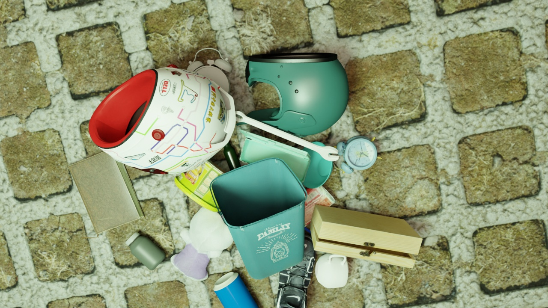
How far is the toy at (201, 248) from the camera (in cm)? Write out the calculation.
Opposite edges: (221, 217), (181, 272)
Physical span ~ 18.6 cm
Apparent span = sqrt((221 - 181)**2 + (272 - 217)**2) = 68 px
Focal length ~ 390 px
Distance from the camera = focal length * physical span / apparent span = 390 * 18.6 / 68 = 106.7 cm
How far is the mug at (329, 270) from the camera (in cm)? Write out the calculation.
Opposite edges: (329, 253), (329, 288)
Physical span ~ 9.2 cm
Apparent span = 288 - 253 = 35 px
Distance from the camera = focal length * physical span / apparent span = 390 * 9.2 / 35 = 102.5 cm
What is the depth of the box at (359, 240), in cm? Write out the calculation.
Opposite edges: (310, 225), (421, 245)
Physical span ~ 28.4 cm
Apparent span = sqrt((421 - 310)**2 + (245 - 225)**2) = 113 px
Distance from the camera = focal length * physical span / apparent span = 390 * 28.4 / 113 = 98.0 cm
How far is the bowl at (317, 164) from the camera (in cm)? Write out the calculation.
Opposite edges: (317, 141), (316, 188)
Physical span ~ 12.1 cm
Apparent span = sqrt((317 - 316)**2 + (188 - 141)**2) = 47 px
Distance from the camera = focal length * physical span / apparent span = 390 * 12.1 / 47 = 100.4 cm
